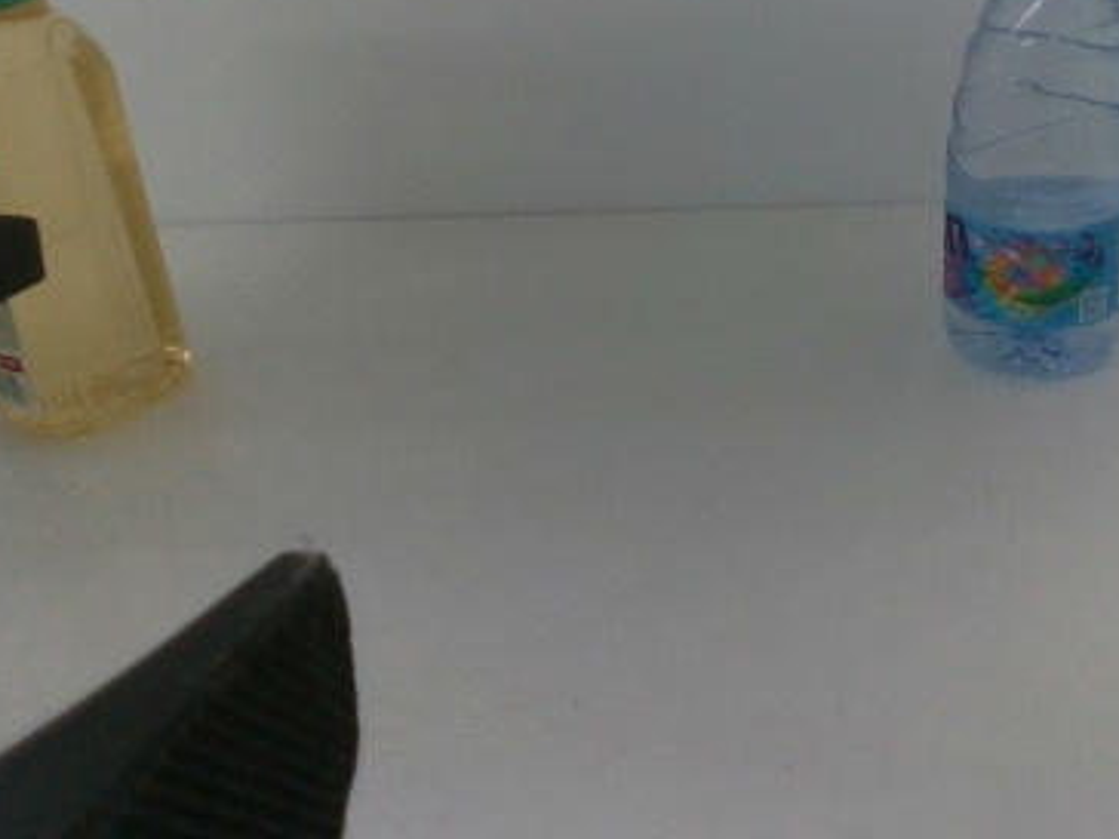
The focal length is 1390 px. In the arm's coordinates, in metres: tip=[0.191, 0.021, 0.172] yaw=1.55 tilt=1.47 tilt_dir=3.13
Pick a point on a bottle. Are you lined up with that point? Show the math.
Bottle: pixel (1, 96)
Spot straight below the gripper: below the picture
Offset right in the picture ≈ -0.231 m
Offset up in the picture ≈ 0.329 m
Picture right, in the arm's axes = (cos(yaw), sin(yaw)) = (cos(1.55), sin(1.55)) = (0.021, 1.000)
Picture up, in the arm's axes = (-sin(yaw), cos(yaw)) = (-1.000, 0.021)
Move = offset right × picture right + offset up × picture up = -0.231 × (0.021, 1.000) + 0.329 × (-1.000, 0.021) = (-0.334, -0.224) m
Target = tip + move = (0.191, 0.021) + (-0.334, -0.224) = (-0.143, -0.203) m
Length of the move = √((-0.334)² + (-0.224)²) = 0.402 m
Lined up (within 0.02 m)? 0.402 ≥ 0.02, so no
